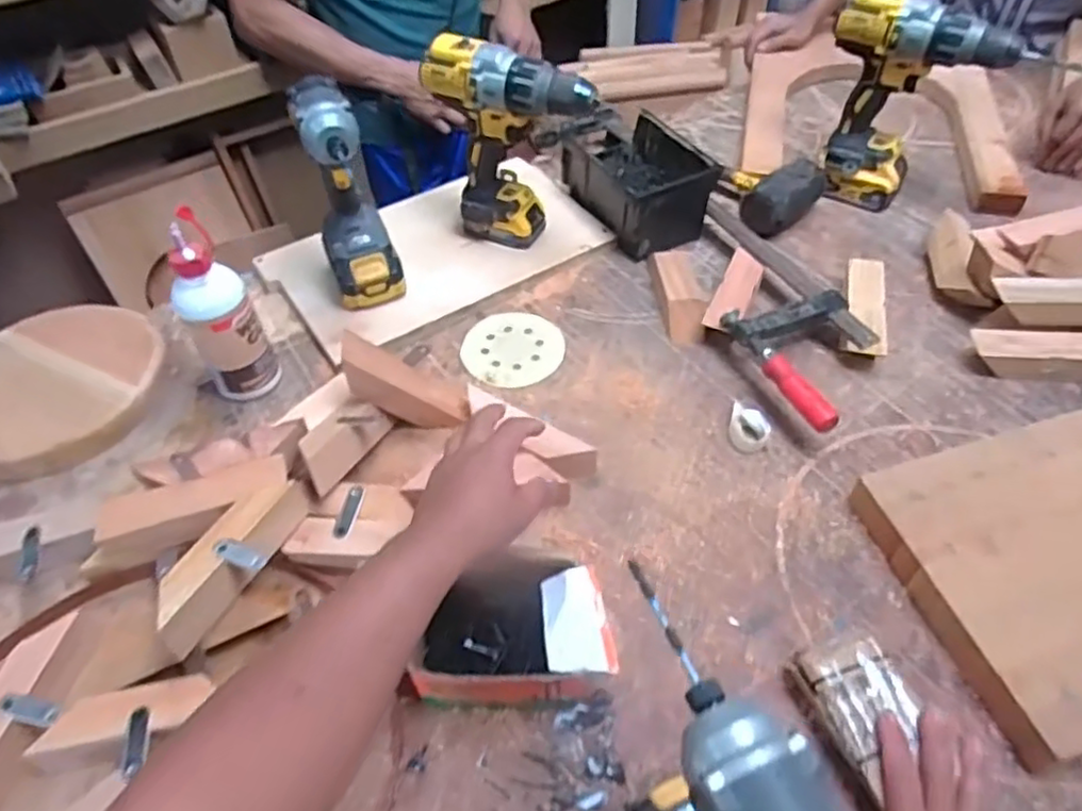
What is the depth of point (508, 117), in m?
0.82
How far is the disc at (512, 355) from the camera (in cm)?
84.1
